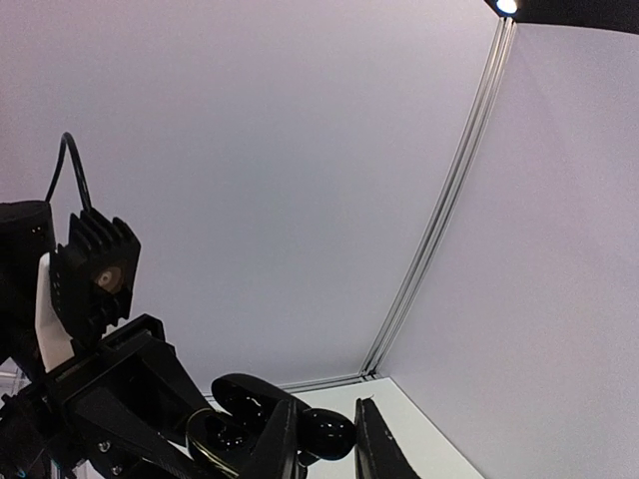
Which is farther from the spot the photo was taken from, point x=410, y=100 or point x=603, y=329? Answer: Looking at point x=410, y=100 and point x=603, y=329, the one further back is point x=410, y=100.
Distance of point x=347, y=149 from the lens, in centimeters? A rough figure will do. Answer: The range from the camera to point x=347, y=149 is 57 cm.
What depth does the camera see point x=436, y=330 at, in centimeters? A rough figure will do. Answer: The z-distance from the camera to point x=436, y=330 is 72 cm.
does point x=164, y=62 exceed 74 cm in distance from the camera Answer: no
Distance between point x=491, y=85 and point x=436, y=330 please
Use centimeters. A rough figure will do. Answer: Measured point to point, point x=491, y=85 and point x=436, y=330 are 57 cm apart.
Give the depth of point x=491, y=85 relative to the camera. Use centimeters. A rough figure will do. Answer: The distance from the camera to point x=491, y=85 is 64 cm.
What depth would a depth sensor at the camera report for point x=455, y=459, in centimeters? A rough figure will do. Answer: Point x=455, y=459 sits 58 cm from the camera.
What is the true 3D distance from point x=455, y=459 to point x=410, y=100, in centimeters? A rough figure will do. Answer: The estimated distance from point x=410, y=100 to point x=455, y=459 is 73 cm.
